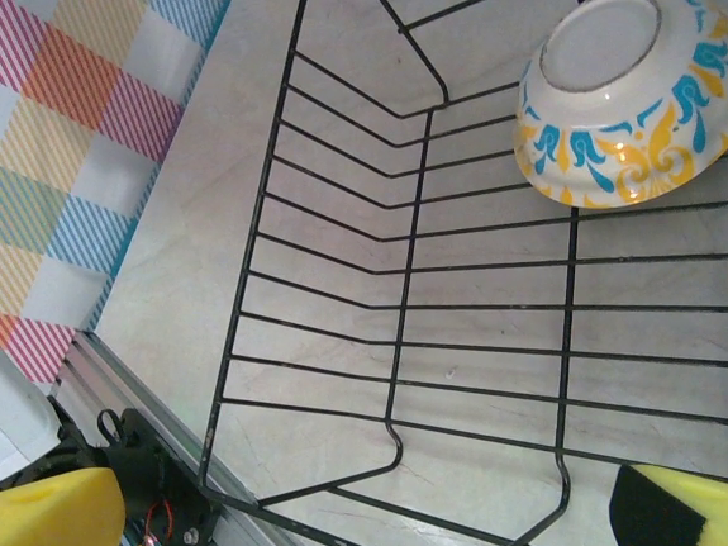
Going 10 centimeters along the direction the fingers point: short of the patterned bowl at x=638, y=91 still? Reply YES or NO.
YES

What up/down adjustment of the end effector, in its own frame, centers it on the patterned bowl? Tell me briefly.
Estimate: 6.1 centimeters up.

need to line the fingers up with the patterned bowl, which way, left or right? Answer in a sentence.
I'd say right.

